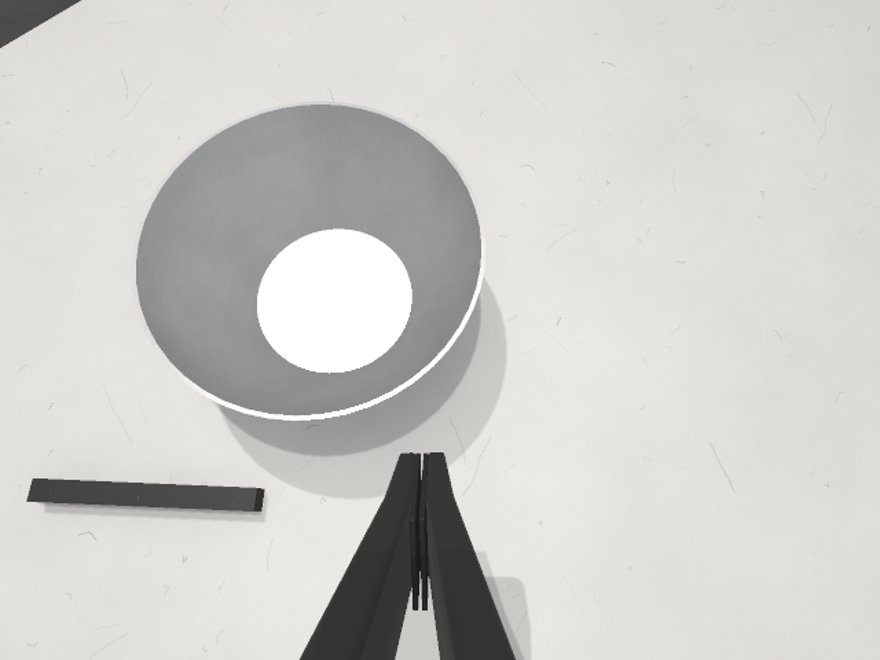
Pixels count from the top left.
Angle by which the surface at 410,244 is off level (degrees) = 55
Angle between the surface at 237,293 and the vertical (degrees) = 35
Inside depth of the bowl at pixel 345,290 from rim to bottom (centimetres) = 5
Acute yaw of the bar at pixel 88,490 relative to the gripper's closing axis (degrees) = 3
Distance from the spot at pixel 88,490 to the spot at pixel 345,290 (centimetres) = 12
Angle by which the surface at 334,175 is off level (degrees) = 59
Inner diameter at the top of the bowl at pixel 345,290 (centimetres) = 12
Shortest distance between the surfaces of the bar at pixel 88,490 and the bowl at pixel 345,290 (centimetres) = 4
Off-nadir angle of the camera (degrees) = 18
